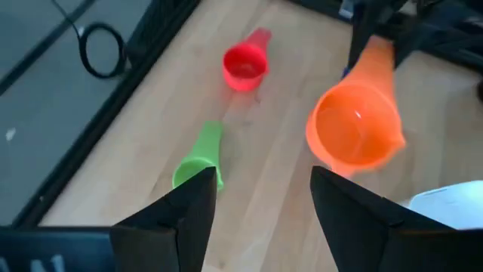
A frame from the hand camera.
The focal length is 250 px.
A person stands in front of the camera, facing it. Which of their hands, left or right, is nearer to the orange cup @ (355,128)? left
Which side of the orange cup @ (355,128), right or left as the camera sees it, would you poke so that it slides farther from the green cup @ (201,159)? left
Which side of the photo, top or bottom, should a crop start from so that the orange cup @ (355,128) disappears before the red cup @ (245,61)? bottom
